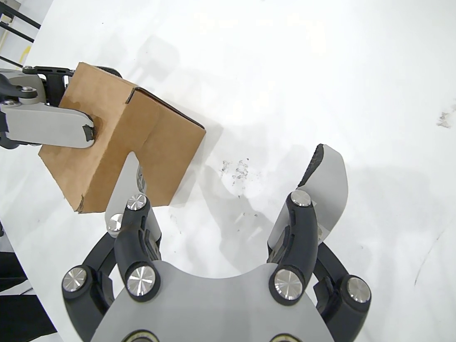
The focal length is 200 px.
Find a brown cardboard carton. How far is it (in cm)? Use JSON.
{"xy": [130, 119], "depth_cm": 12.1}
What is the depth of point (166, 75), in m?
0.22
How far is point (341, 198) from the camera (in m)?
0.07
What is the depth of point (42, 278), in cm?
25.1
